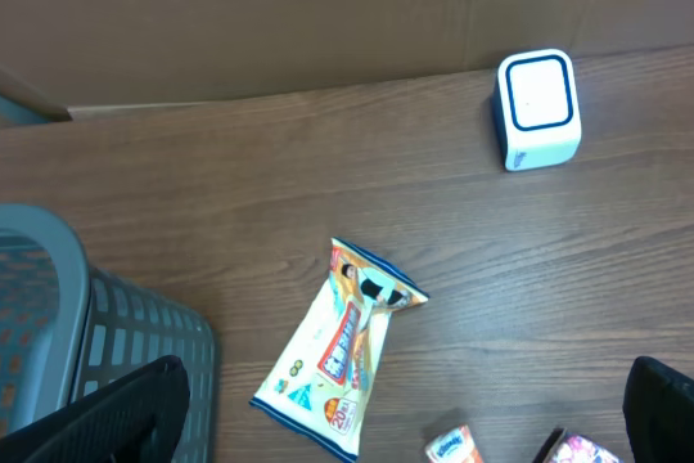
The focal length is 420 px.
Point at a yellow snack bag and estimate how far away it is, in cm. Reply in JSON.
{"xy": [312, 394], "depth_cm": 46.3}
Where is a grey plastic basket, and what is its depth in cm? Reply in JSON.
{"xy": [79, 327], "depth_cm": 24.8}
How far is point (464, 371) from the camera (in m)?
0.488
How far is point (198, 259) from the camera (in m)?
0.557
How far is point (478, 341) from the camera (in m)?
0.495
